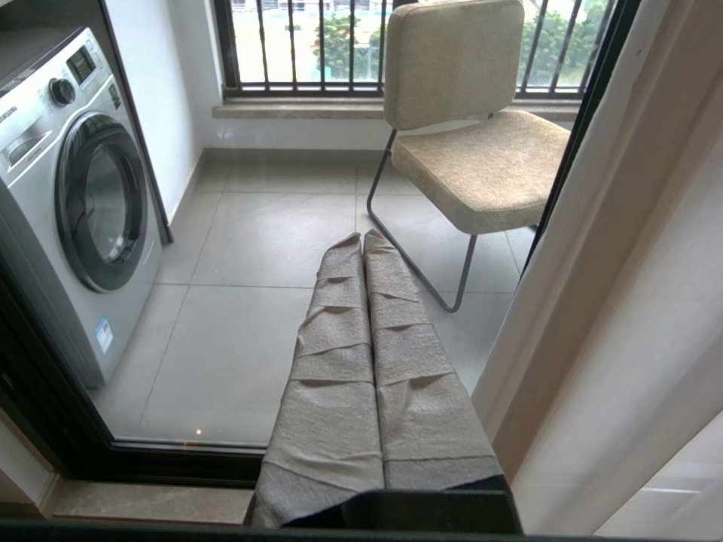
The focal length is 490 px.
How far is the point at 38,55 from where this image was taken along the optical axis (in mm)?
1030

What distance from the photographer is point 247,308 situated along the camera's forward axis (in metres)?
1.587

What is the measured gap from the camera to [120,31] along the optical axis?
1365 millimetres

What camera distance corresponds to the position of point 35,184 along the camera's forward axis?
0.971 metres

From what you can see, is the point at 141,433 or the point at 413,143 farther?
the point at 413,143

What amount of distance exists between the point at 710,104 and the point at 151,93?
64.47 inches

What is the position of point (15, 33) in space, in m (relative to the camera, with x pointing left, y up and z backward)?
(0.845, 0.582, -1.114)

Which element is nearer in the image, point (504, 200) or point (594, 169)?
point (594, 169)

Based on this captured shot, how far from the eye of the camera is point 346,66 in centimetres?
201.7

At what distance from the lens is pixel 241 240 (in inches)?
71.50

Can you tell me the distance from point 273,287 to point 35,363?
836 mm

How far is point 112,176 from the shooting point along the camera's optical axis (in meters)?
1.292

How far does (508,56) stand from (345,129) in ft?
2.294

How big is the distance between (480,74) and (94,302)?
4.628 feet

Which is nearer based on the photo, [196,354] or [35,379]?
[35,379]

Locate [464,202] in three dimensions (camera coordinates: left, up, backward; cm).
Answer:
(-28.5, 18.8, -137.1)

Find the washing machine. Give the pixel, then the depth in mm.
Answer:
[62, 196], 1042 mm

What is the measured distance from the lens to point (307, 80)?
208.8cm
